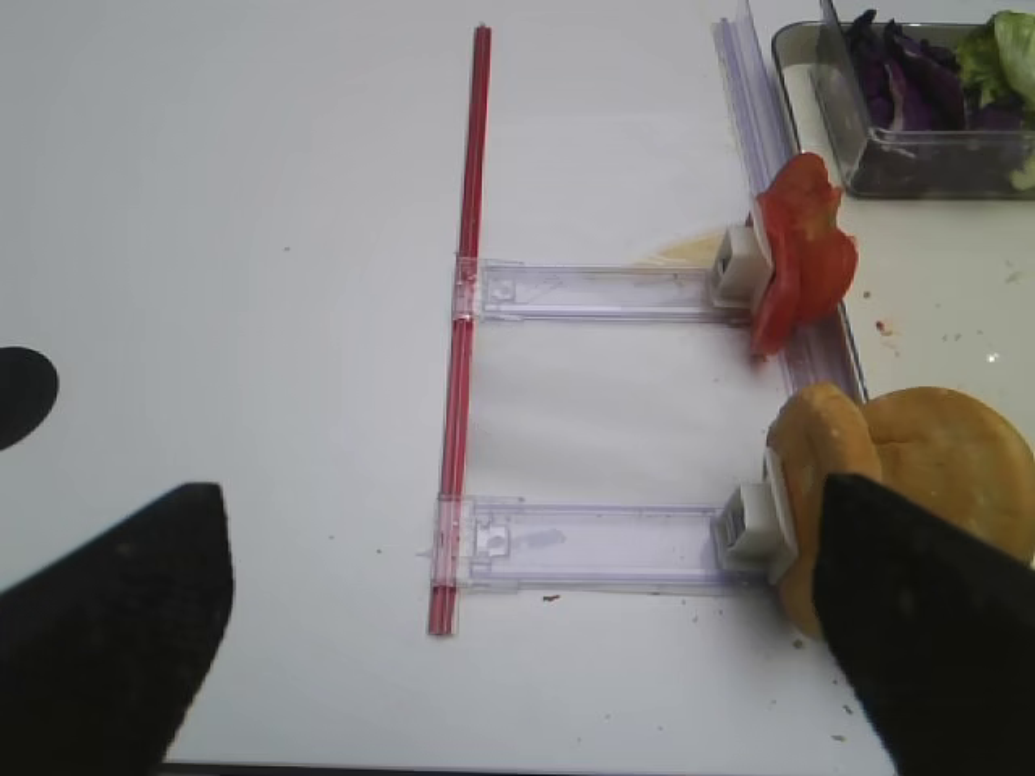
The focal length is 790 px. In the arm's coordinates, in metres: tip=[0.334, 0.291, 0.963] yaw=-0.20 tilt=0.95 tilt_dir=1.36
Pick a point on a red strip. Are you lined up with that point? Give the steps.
Red strip: pixel (455, 448)
Spot straight below the gripper: (513, 734)
Offset right in the picture ~ -0.026 m
Offset up in the picture ~ 0.118 m
Picture right, in the arm's axes = (cos(yaw), sin(yaw)) = (cos(-0.20), sin(-0.20)) = (0.980, -0.199)
Picture up, in the arm's axes = (-sin(yaw), cos(yaw)) = (0.199, 0.980)
Move = offset right * picture right + offset up * picture up = -0.026 * (0.980, -0.199) + 0.118 * (0.199, 0.980) = (-0.002, 0.121) m
New position = tip + move = (0.334, 0.291) + (-0.002, 0.121) = (0.332, 0.412) m
Distance to move = sqrt((-0.002)**2 + 0.121**2) = 0.121 m
Lined up (within 0.02 m)? 0.121 >= 0.02, so no
